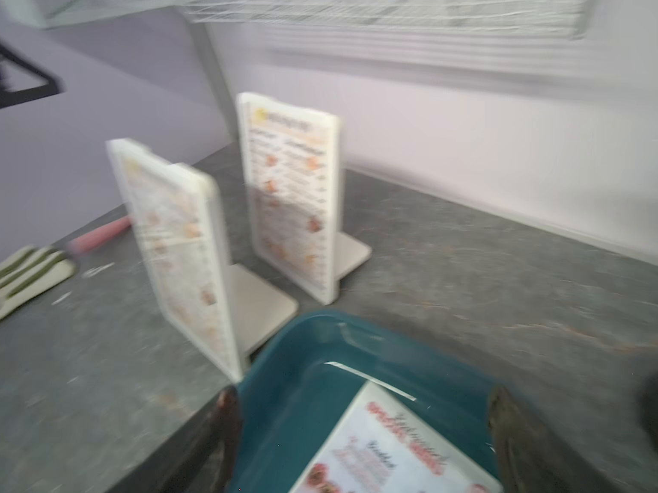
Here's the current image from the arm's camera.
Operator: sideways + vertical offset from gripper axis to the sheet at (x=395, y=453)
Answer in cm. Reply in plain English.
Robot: It's 2.8 cm to the right and 18.9 cm down.
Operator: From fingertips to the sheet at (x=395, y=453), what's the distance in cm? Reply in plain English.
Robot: 21.1 cm.
